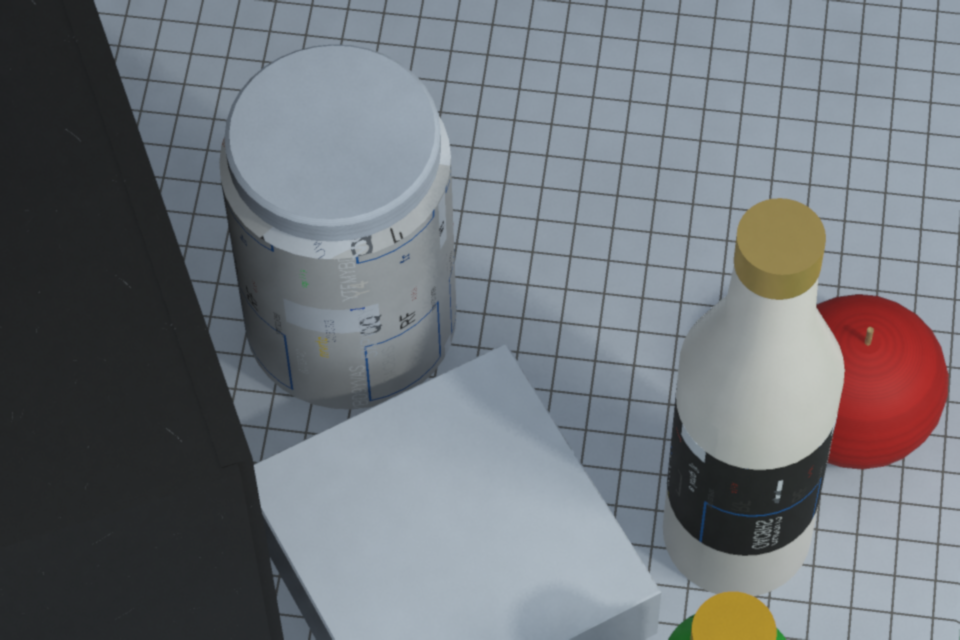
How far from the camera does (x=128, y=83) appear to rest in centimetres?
131.2

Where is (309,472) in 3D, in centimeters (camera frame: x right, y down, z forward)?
(-6.7, 6.0, 117.2)

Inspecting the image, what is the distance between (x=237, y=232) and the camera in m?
1.14

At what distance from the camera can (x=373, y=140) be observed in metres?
1.12

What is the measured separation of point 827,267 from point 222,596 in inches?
15.29

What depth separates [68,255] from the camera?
939 millimetres

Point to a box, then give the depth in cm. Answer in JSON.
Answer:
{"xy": [452, 521], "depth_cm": 116.1}

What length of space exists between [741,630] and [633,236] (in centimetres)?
26.0

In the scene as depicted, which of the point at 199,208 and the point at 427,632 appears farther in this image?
the point at 199,208

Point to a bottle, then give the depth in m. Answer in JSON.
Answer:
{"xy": [755, 412], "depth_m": 1.059}

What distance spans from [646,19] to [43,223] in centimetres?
44.8

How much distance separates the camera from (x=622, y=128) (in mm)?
1297

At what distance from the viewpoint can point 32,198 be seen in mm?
950

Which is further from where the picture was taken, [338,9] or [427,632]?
[338,9]

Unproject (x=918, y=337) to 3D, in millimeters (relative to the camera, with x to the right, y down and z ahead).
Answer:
(173, 7, 1177)

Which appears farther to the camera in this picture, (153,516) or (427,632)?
(427,632)

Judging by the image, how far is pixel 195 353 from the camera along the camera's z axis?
0.92 meters

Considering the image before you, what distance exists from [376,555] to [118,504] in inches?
10.58

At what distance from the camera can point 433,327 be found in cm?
120.2
